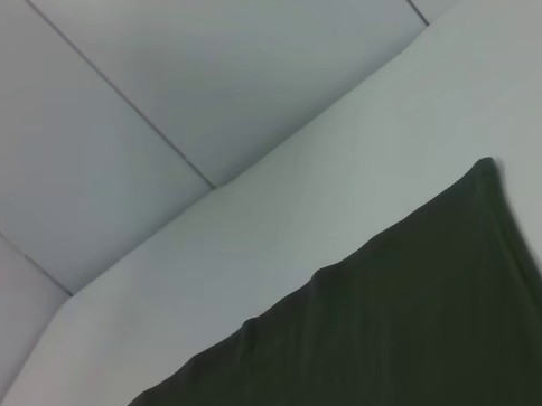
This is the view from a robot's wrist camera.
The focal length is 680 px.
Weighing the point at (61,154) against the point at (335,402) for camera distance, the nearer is the point at (335,402).
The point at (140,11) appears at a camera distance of 91.6 centimetres.
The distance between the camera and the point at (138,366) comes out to 74.7 centimetres.
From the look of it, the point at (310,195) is 74.4 centimetres from the camera.
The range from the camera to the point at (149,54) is 94.8 centimetres.
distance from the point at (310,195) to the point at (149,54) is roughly 35.8 centimetres
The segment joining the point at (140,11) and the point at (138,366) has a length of 47.1 centimetres.
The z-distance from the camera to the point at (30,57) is 99.2 centimetres.
